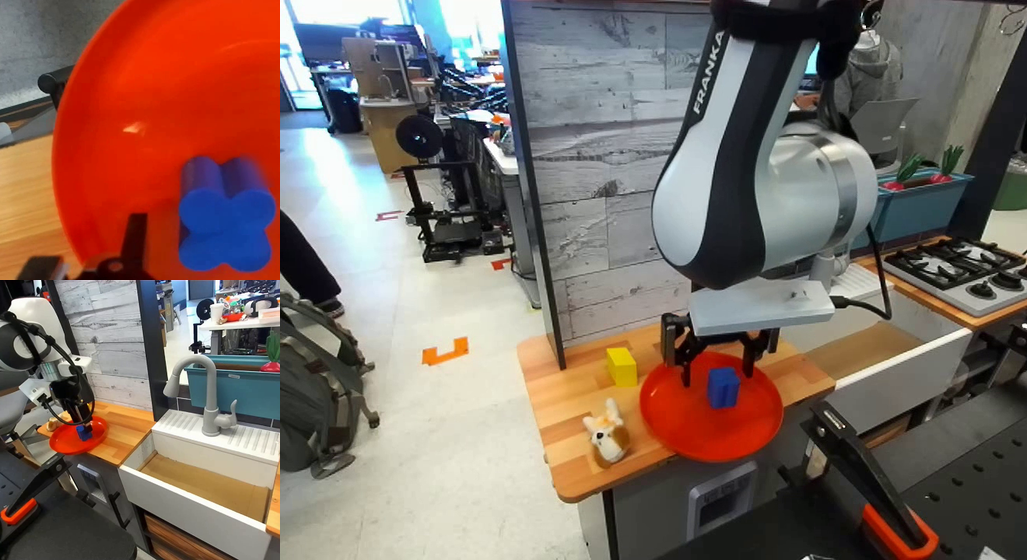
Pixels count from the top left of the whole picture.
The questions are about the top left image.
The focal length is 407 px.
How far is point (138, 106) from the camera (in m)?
0.17
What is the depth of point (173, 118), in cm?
17.4
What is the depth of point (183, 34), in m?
0.16
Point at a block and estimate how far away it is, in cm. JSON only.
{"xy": [227, 229], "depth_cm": 15.8}
